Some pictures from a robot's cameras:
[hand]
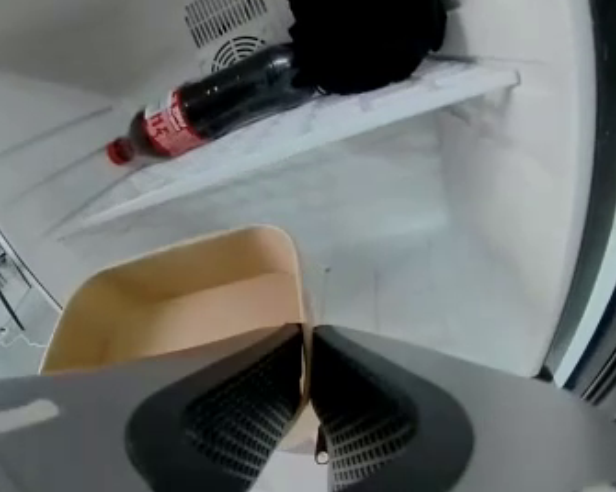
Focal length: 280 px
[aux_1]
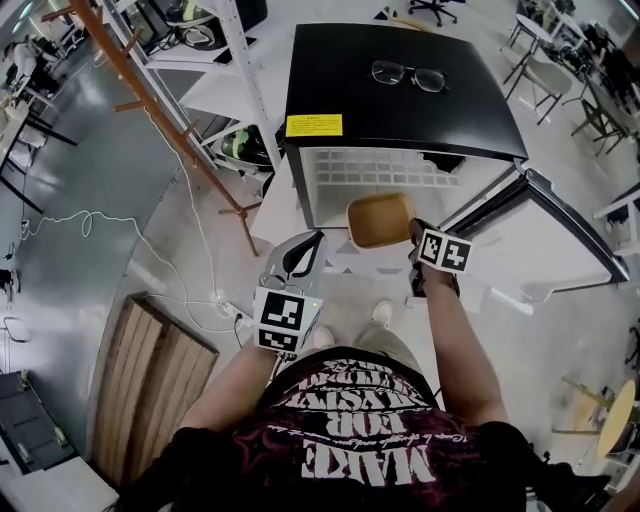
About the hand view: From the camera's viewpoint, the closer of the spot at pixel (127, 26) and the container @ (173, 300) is the container @ (173, 300).
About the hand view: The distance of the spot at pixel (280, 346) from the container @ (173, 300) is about 11 cm.
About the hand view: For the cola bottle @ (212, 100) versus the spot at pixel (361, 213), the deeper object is the spot at pixel (361, 213).
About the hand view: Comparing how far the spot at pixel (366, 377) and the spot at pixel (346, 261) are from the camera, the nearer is the spot at pixel (366, 377).
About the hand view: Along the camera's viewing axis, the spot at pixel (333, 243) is 38 cm out.
